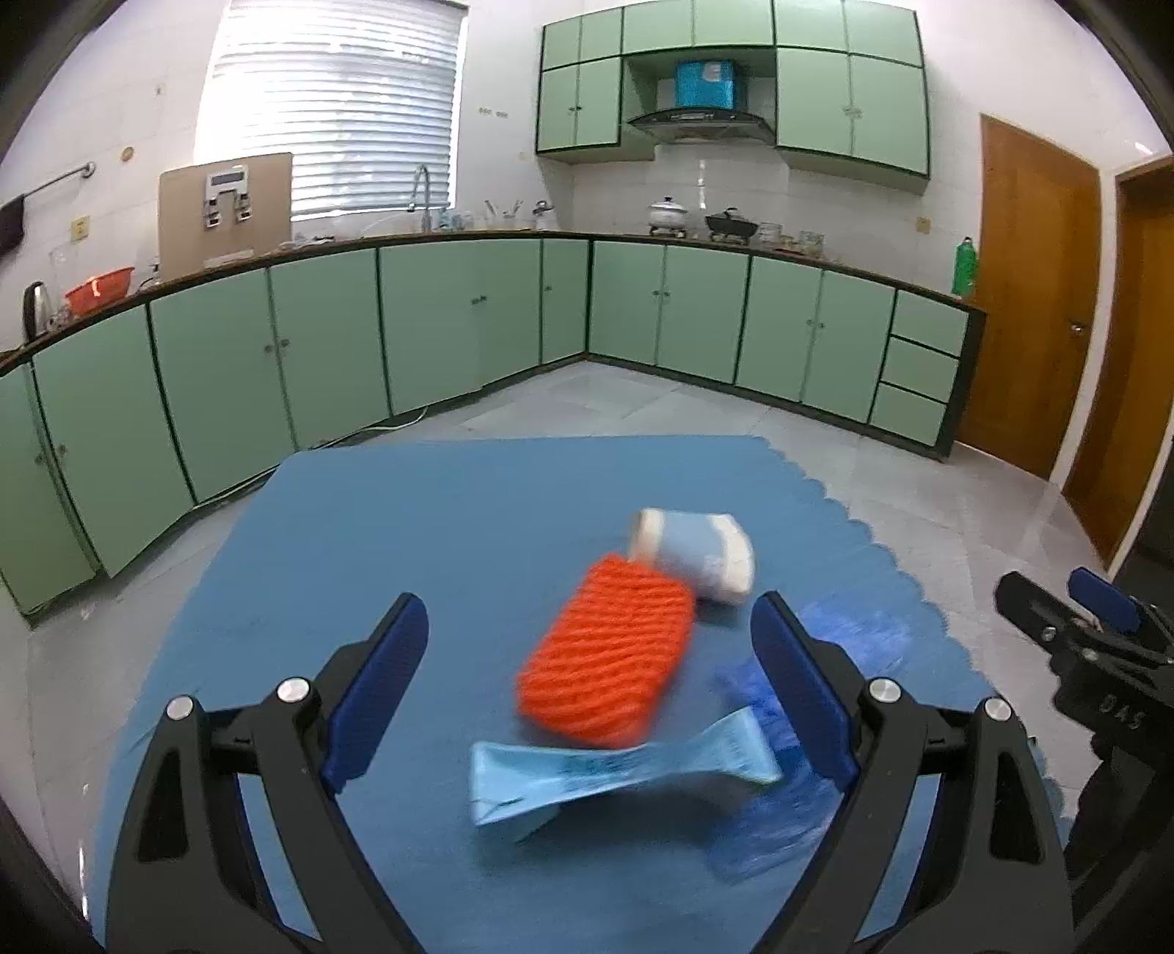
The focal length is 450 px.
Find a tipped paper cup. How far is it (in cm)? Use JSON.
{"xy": [698, 551], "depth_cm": 27.1}
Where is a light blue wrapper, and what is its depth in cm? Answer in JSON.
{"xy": [617, 775], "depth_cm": 14.7}
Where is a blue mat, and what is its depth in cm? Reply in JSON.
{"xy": [381, 544], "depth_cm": 32.5}
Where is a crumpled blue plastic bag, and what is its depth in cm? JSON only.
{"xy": [785, 810], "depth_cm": 14.7}
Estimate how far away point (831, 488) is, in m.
1.492
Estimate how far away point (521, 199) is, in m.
2.464
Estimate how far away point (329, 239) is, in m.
1.316
